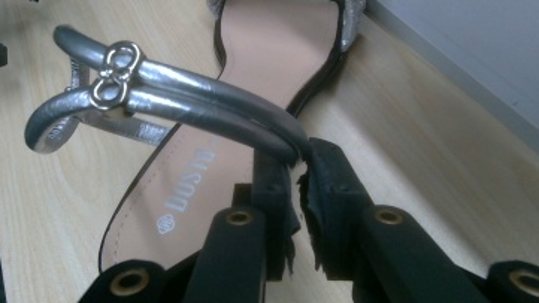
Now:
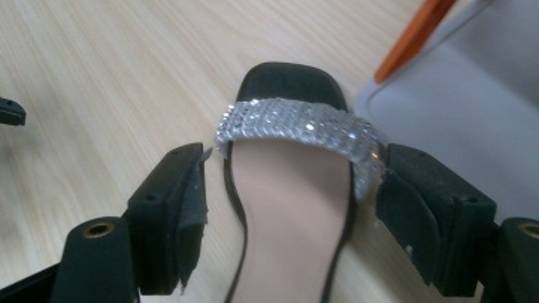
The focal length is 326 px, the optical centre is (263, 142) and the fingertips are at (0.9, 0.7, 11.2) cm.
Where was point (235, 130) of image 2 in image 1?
out of view
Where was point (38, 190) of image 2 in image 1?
[42, 57]
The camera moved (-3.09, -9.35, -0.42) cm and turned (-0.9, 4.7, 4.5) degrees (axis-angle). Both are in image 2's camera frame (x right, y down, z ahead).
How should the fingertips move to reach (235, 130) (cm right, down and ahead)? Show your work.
Match in image 1: out of view, so can't triangulate
Estimated depth: about 20.3 cm
Right of the camera = (x - centre x) * depth / focal length = (235 - 263) * 20.3 / 326 = -1.7 cm
Down from the camera = (y - centre y) * depth / focal length = (130 - 142) * 20.3 / 326 = -0.7 cm
From the fingertips = (right, down, depth) - fingertips = (-1.7, -0.7, 20.3) - (0.9, 0.7, 11.2) = (-2.6, -1.4, 9.1) cm
Would the fingertips close on that exact spot? no
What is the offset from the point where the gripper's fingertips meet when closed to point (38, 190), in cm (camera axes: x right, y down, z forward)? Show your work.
Match in image 1: (42, 57)
Lens distortion: small
Corrected for the turn = (42, 57) rotated by (0.9, -4.7, -4.5) degrees = (-7, 66)
Parallax in y = 66 - 190 = -124 px
Pixels from centre = 66 - 142 = -76 px
Depth = (focal length * move down - pixels from centre * move ahead) / parallax = (326 * (-9.35) - (-76) * (-0.42)) / (-124) = (-3048.1 - 31.92) / (-124) = -3080.02 / (-124) = 24.8 cm
Right of the camera: about -17.4 cm
Down from the camera: about 3.6 cm
From the fingertips = (right, down, depth) - fingertips = (-17.4, 3.6, 24.8) - (0.9, 0.7, 11.2) = (-18.3, 2.9, 13.6) cm
Would the fingertips close on that exact spot? no
